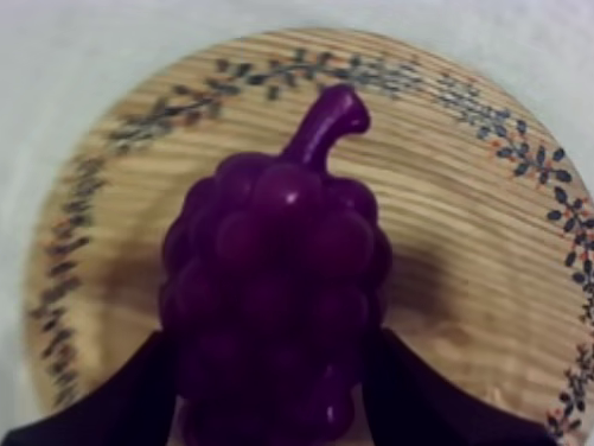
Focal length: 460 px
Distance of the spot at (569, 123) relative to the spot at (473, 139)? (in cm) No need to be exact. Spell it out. six centimetres
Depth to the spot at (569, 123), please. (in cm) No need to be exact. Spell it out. twenty-one centimetres
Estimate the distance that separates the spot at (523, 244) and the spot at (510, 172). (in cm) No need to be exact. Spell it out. four centimetres
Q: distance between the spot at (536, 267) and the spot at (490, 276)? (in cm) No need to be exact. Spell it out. three centimetres
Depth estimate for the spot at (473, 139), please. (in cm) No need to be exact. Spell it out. twenty-one centimetres
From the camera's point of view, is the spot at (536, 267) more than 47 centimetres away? no
